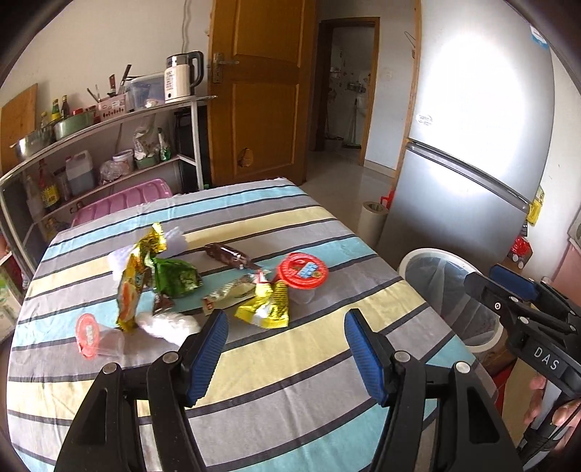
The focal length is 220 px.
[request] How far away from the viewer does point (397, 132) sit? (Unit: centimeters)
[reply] 192.9 cm
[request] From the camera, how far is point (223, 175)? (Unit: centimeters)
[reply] 122.1 cm
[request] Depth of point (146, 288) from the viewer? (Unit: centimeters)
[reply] 22.9 cm
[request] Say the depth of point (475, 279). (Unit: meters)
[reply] 0.125 m
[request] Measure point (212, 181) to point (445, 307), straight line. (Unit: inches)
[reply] 49.1 in
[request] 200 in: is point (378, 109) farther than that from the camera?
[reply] No
